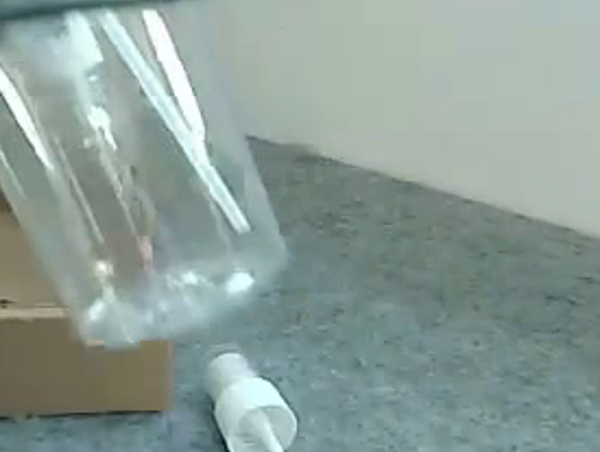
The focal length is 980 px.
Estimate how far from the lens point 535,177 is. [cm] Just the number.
46.6
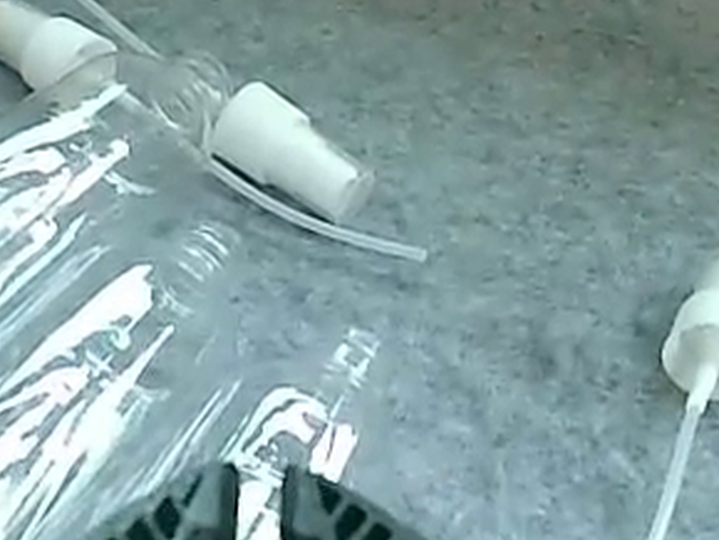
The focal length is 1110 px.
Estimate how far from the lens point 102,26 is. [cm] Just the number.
33.9
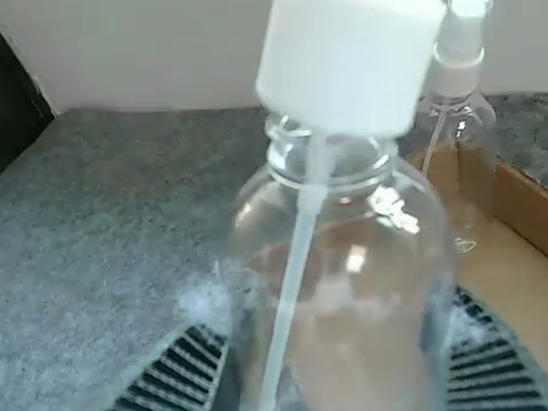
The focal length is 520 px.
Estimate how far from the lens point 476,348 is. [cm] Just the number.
10.0
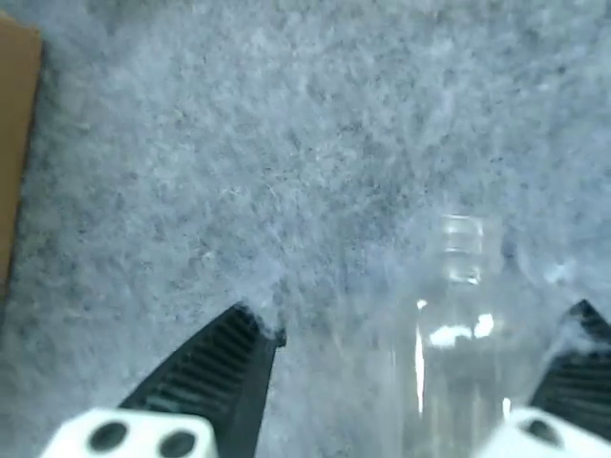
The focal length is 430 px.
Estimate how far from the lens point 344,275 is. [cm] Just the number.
13.0
